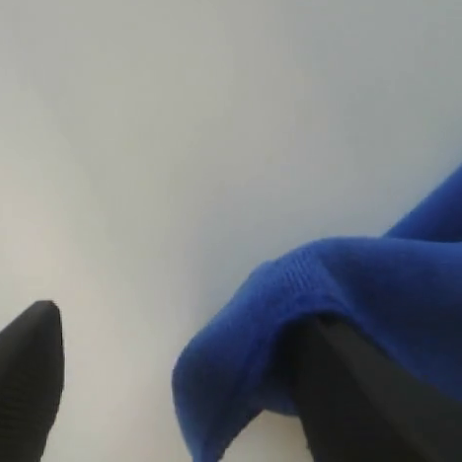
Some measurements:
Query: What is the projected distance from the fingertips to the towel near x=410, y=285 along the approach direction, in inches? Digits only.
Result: 0.5
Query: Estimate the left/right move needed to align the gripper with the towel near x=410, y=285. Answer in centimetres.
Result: 6.3 to the right
